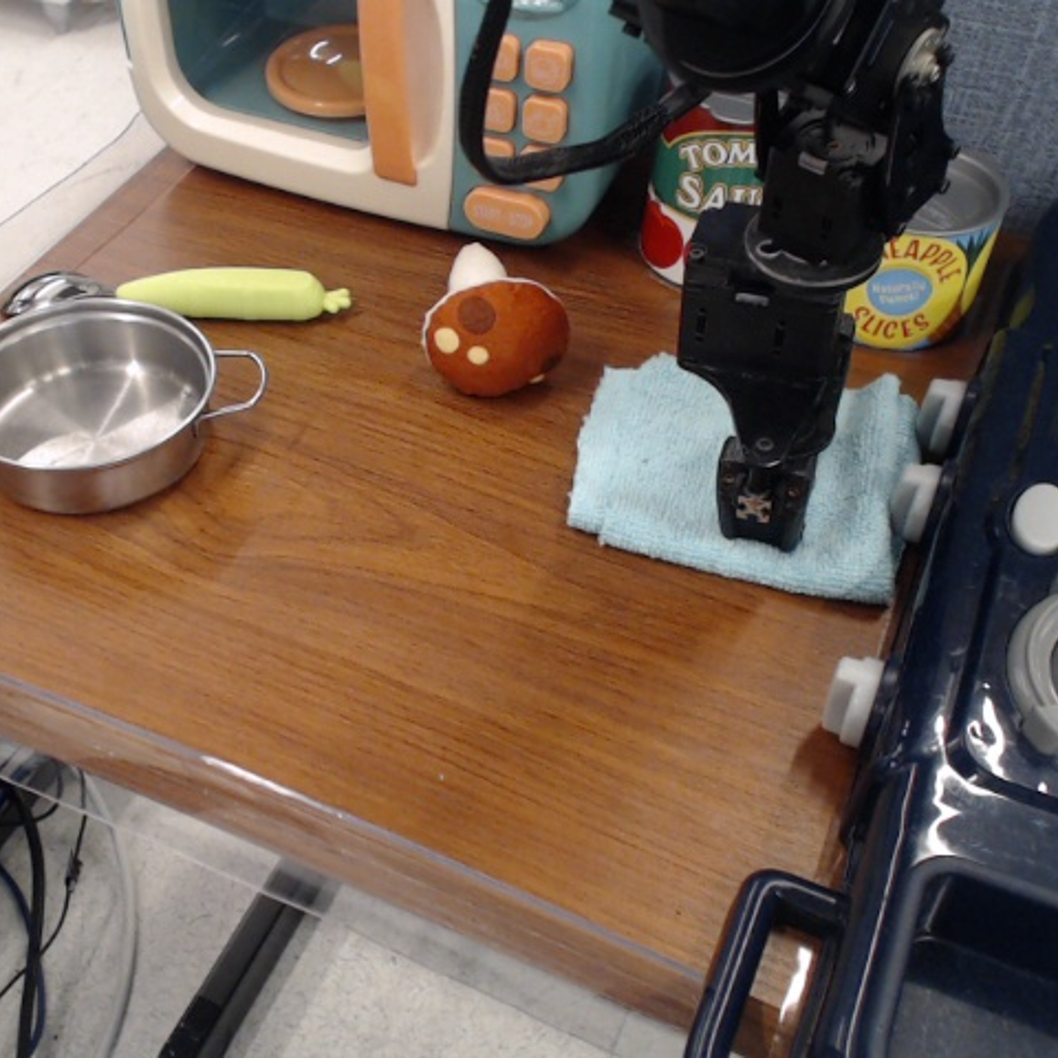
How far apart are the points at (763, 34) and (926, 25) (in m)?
0.09
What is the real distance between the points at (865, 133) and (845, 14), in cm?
7.0
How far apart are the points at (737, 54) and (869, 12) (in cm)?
5.5
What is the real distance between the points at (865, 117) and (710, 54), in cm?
6.9
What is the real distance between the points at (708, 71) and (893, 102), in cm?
8.1
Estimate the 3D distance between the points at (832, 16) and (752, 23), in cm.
2.3
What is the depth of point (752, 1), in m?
0.26
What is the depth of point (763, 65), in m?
0.28
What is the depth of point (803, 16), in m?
0.28
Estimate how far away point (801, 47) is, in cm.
28.1
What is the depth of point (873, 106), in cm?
33.4
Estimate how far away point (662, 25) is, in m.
0.29
